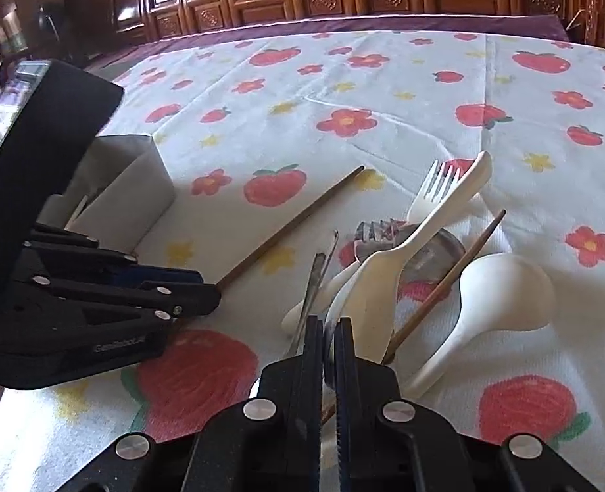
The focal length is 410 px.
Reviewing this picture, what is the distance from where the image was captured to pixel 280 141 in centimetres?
36.1

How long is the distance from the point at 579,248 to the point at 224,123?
0.354m

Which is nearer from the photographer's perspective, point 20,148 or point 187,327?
point 20,148

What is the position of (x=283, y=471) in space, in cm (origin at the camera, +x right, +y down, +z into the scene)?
(-0.4, 4.3, 6.9)

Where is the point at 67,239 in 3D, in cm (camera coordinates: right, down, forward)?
(-12.5, -0.2, 18.9)

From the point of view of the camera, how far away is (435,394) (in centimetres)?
17.0

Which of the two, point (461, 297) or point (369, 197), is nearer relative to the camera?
point (461, 297)

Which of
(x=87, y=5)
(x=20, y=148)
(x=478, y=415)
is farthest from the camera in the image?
(x=87, y=5)

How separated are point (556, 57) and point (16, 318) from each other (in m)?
0.592

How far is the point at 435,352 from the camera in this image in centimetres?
18.5

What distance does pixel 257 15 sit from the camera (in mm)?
1278

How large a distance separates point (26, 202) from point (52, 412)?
6.41 inches

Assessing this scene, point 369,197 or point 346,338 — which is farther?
point 369,197

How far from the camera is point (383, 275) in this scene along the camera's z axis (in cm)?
15.5

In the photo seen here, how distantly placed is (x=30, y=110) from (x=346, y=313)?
0.397 feet

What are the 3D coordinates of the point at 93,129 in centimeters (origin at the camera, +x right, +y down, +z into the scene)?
(-6.6, -3.6, 11.1)

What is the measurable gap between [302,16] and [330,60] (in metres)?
0.888

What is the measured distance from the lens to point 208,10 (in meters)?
1.344

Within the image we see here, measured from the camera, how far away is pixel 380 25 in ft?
3.190

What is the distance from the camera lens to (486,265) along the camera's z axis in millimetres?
188

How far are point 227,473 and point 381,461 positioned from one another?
0.029 metres

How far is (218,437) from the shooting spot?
73mm

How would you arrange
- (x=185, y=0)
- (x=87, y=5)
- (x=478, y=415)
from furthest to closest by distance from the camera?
(x=87, y=5) > (x=185, y=0) > (x=478, y=415)
